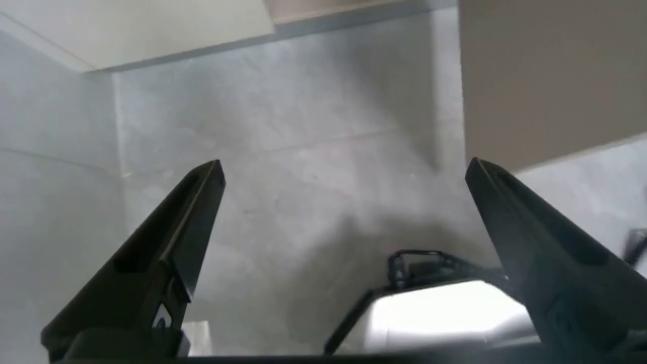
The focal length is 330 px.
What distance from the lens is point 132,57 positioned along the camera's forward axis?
689 mm

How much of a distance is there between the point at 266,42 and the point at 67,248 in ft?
2.068

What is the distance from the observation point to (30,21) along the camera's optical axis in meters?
0.545

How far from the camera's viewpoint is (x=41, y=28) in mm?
564

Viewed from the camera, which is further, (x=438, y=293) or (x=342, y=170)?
(x=342, y=170)

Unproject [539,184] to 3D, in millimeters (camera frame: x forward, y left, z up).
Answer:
(708, -479, 9)

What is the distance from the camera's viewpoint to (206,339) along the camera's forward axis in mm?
744

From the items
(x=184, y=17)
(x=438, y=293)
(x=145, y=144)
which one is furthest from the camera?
(x=145, y=144)

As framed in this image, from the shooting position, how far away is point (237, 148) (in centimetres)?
79.8

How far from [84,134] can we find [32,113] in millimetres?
116

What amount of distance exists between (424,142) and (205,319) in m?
0.652

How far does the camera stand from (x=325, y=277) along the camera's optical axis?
0.737 meters

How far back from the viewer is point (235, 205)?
0.778 m

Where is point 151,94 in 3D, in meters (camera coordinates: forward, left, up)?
(0.831, 0.441, 0.242)

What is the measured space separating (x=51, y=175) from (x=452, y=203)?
2.677ft

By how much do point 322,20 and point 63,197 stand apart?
0.637 metres

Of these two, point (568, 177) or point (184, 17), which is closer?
point (184, 17)

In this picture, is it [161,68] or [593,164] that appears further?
[161,68]

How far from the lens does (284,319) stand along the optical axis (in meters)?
0.738

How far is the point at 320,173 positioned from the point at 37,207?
1.797 ft

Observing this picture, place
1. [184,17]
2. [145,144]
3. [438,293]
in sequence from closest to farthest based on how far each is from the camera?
1. [438,293]
2. [184,17]
3. [145,144]

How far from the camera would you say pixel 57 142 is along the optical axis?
0.631 metres

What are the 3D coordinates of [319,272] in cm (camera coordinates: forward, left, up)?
(74.0, 0.5, -19.1)
